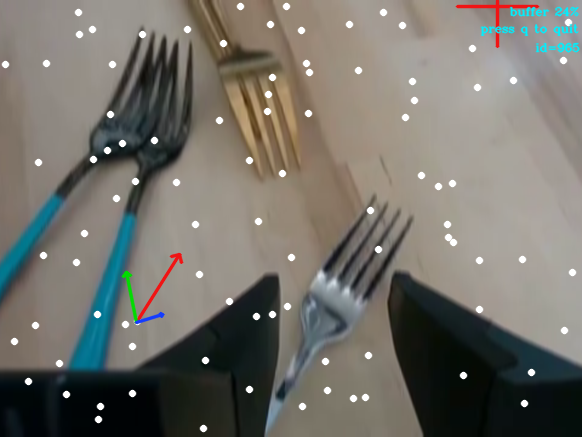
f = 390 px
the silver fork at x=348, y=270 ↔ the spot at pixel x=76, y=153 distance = 5 inches
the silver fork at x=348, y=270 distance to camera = 6 inches
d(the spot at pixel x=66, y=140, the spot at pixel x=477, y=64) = 8 inches
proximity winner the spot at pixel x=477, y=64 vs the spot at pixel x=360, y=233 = the spot at pixel x=360, y=233
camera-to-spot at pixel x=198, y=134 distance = 7 inches
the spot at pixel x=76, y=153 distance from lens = 6 inches
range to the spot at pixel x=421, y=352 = 3 inches
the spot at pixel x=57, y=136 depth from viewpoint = 7 inches
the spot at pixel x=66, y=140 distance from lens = 7 inches
